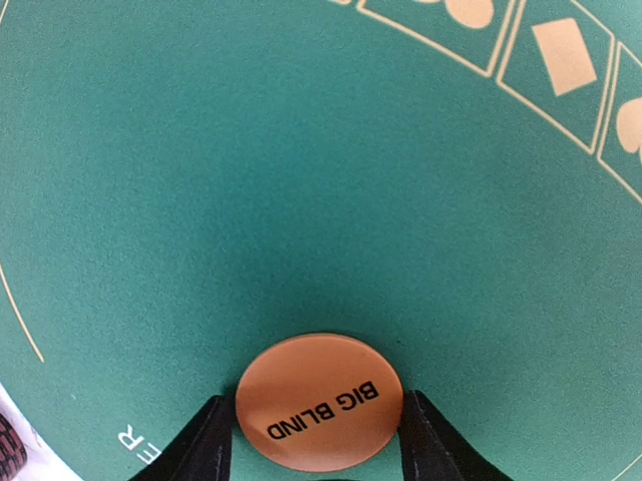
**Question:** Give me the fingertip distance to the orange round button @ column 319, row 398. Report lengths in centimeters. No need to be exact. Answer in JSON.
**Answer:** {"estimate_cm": 1}

